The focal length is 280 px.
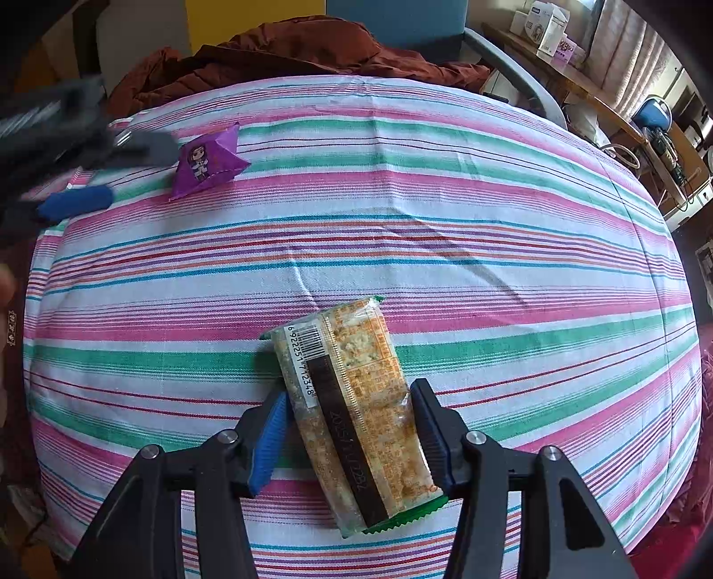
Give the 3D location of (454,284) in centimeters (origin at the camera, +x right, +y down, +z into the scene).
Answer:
(5.9, -1.5, 14.7)

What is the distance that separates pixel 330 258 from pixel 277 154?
9.8cm

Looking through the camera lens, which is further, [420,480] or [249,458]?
[420,480]

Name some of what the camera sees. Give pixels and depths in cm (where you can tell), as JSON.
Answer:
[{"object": "striped bedsheet", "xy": [445, 214], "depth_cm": 16.2}, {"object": "clear-wrapped cracker packet", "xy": [351, 409]}]

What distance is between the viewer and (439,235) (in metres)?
0.155

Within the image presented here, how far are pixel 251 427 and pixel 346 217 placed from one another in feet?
0.407

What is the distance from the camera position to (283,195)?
160mm

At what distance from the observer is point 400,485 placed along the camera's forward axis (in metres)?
0.094

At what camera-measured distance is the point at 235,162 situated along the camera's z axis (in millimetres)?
145

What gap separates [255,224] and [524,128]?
0.985 ft

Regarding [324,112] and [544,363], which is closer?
[544,363]

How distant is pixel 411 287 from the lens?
145 millimetres

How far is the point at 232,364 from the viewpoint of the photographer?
0.127m

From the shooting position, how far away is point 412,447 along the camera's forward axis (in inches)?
4.00

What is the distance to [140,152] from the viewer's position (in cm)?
7.5

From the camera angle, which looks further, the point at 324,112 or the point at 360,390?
the point at 324,112

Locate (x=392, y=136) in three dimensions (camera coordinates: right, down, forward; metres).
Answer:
(0.034, -0.137, 0.182)

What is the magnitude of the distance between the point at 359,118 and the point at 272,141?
0.075 meters
